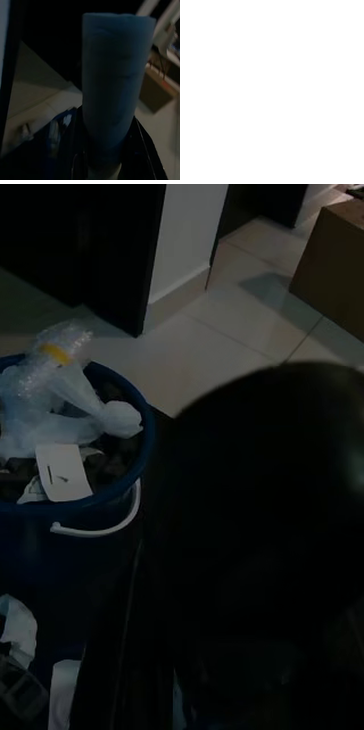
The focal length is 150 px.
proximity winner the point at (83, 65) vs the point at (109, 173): point at (83, 65)
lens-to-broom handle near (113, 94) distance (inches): 2
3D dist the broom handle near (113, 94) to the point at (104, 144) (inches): 1
